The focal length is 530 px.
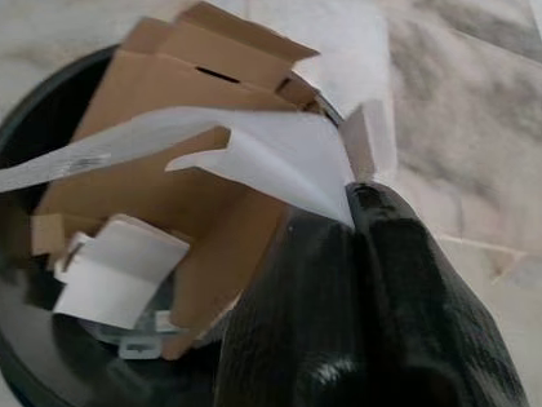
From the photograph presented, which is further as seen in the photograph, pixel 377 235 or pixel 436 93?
pixel 436 93

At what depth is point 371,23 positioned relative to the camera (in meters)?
0.785

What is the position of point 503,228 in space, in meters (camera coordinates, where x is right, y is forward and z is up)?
(0.357, 0.780, -0.037)

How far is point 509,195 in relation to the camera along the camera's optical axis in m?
0.792

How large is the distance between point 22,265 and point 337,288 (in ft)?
1.330

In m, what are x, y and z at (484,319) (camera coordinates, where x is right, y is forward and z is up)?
(0.026, 0.062, -0.014)

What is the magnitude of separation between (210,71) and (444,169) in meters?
0.505

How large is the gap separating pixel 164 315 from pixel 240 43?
28.2cm

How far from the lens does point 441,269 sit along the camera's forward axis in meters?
0.065

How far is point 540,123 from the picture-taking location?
83.2 cm

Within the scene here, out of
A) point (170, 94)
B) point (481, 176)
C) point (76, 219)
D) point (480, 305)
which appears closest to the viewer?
point (480, 305)

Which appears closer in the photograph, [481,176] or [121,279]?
[121,279]

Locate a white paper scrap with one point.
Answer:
(270, 154)

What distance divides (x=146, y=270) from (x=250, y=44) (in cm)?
25.7

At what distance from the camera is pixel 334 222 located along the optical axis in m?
0.074

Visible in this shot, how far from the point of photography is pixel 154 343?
0.524 m

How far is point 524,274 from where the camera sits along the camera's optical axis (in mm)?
776

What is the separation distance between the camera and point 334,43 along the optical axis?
762 millimetres
